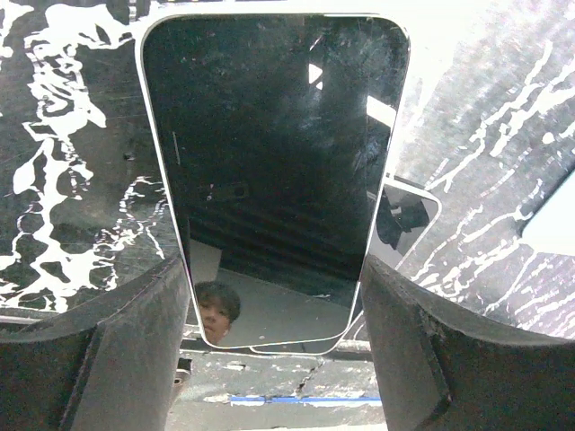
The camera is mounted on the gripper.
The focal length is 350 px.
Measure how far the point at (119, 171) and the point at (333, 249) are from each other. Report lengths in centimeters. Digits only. 9.8
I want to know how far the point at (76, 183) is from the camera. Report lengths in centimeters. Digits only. 15.2
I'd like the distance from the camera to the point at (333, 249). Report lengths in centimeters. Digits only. 13.7
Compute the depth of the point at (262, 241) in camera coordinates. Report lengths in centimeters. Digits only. 13.0
